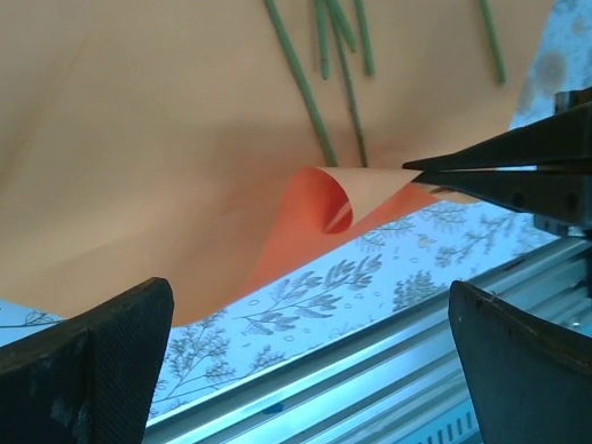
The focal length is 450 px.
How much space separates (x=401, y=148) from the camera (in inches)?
12.41

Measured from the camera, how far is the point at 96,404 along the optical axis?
100 mm

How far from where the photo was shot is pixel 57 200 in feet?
0.73

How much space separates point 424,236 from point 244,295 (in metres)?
0.15

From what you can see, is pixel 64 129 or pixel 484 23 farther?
pixel 484 23

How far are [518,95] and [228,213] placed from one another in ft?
0.86

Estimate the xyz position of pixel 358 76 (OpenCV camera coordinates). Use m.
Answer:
(0.041, -0.095, 0.293)

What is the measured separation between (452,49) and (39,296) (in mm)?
310

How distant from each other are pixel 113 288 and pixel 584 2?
44.2 cm

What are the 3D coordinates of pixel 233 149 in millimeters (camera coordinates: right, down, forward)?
(-36, -42, 261)

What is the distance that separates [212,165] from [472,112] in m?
0.21

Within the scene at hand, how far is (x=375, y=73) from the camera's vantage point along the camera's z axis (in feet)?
0.98

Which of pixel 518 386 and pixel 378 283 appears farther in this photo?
pixel 378 283

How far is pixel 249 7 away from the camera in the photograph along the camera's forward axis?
256 millimetres

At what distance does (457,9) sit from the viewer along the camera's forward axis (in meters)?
0.32

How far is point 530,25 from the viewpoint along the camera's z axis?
360 mm

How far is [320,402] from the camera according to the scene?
311 millimetres

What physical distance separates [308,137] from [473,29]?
16.3 cm

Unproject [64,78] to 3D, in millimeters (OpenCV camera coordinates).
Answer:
(-112, -70, 219)

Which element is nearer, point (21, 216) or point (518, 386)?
point (518, 386)

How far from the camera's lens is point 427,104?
1.055 ft

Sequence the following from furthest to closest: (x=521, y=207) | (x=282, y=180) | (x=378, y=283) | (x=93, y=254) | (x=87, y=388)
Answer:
(x=378, y=283) > (x=282, y=180) > (x=93, y=254) > (x=521, y=207) > (x=87, y=388)

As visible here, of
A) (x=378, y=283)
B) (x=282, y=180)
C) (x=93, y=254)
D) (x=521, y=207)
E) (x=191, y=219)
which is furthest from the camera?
(x=378, y=283)
